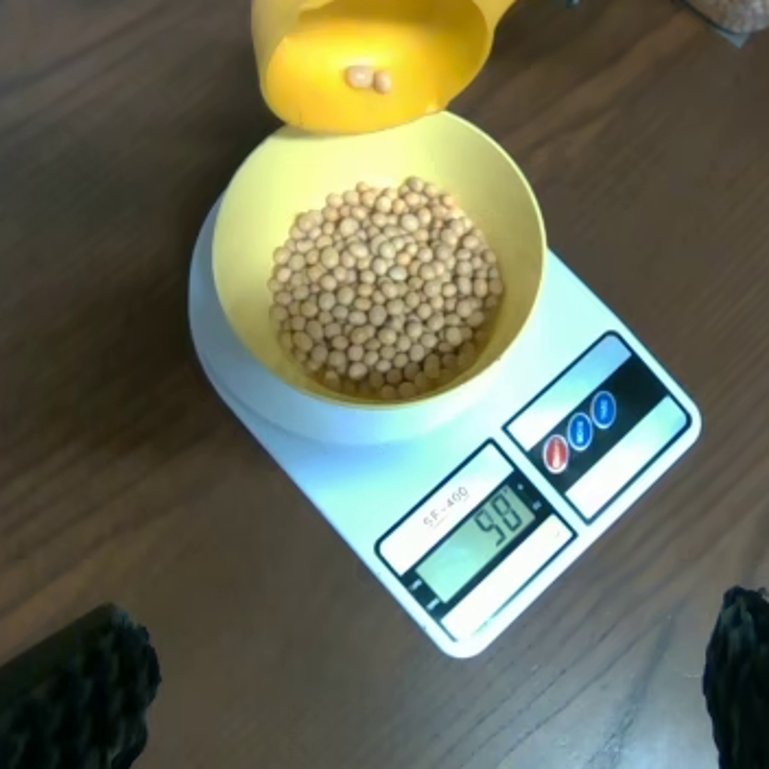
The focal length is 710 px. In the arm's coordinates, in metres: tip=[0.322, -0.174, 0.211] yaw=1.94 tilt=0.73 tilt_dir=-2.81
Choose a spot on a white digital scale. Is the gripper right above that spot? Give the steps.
White digital scale: pixel (466, 505)
Where the gripper would land: (413, 609)
Gap right in the image ≈ 0.021 m
Gap up in the image ≈ 0.041 m
Image right, in the arm's axes = (cos(yaw), sin(yaw)) = (cos(1.94), sin(1.94)) = (-0.361, 0.933)
Image up, in the arm's axes = (-sin(yaw), cos(yaw)) = (-0.933, -0.361)
Move = gap right · image right + gap up · image up = 0.021 · (-0.361, 0.933) + 0.041 · (-0.933, -0.361) = (-0.046, 0.005) m
New position = tip + move = (0.322, -0.174) + (-0.046, 0.005) = (0.276, -0.169) m
Distance to move = √((-0.046)² + 0.005²) = 0.046 m
Lined up (within 0.02 m)? 0.046 ≥ 0.02, so no
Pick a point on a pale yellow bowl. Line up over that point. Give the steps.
Pale yellow bowl: pixel (302, 164)
Where the gripper would land: (413, 609)
Gap right in the image ≈ -0.047 m
Gap up in the image ≈ 0.167 m
Image right, in the arm's axes = (cos(yaw), sin(yaw)) = (cos(1.94), sin(1.94)) = (-0.361, 0.933)
Image up, in the arm's axes = (-sin(yaw), cos(yaw)) = (-0.933, -0.361)
Move = gap right · image right + gap up · image up = -0.047 · (-0.361, 0.933) + 0.167 · (-0.933, -0.361) = (-0.139, -0.104) m
New position = tip + move = (0.322, -0.174) + (-0.139, -0.104) = (0.183, -0.278) m
Distance to move = √((-0.139)² + (-0.104)²) = 0.174 m
Already lined up (within 0.02 m)? 0.174 ≥ 0.02, so no
